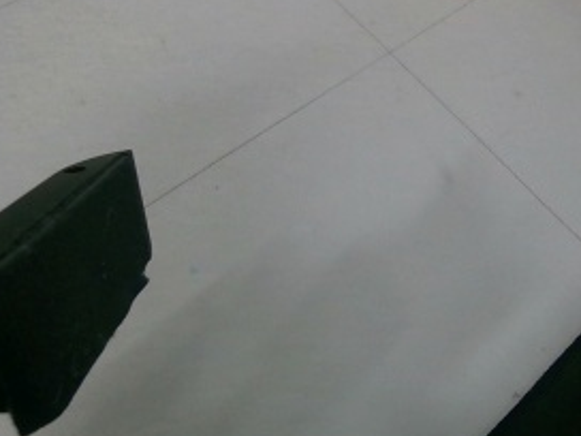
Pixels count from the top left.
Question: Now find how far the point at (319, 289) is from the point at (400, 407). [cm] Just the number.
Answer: 3.7

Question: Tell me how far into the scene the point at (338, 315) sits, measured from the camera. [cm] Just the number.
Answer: 12.6

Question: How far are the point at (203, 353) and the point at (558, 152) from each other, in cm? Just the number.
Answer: 12.7

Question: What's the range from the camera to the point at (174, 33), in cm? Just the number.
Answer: 16.4

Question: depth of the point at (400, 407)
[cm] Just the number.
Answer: 11.7

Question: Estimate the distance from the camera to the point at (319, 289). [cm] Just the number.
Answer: 12.9

